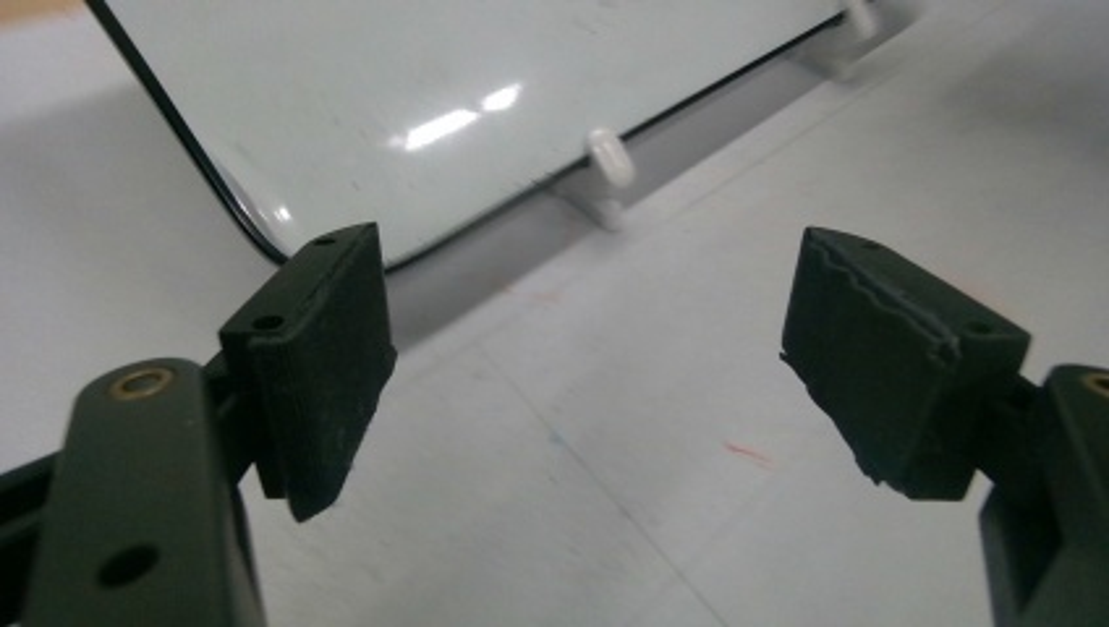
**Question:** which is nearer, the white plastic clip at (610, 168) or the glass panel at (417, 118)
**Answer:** The glass panel.

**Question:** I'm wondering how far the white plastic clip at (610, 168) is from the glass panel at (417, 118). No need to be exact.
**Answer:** 67 mm.

